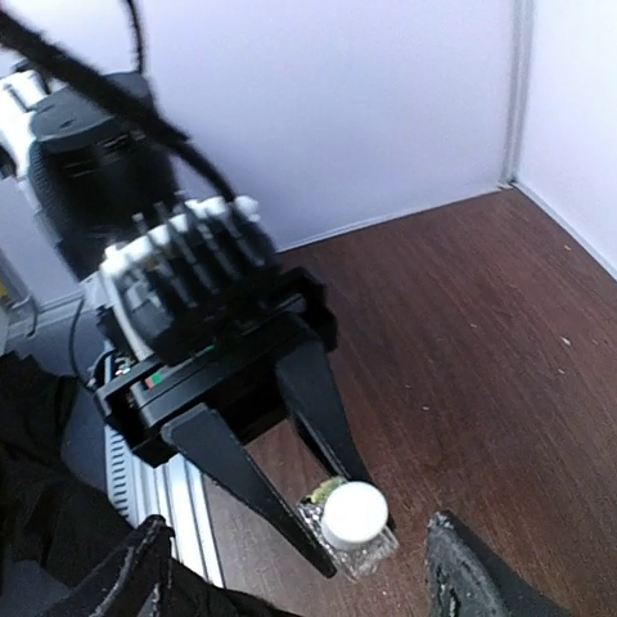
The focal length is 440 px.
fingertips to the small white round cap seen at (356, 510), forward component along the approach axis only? Approximately 23 millimeters.
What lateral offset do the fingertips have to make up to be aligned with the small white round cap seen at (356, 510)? 17 millimeters to the right, roughly.
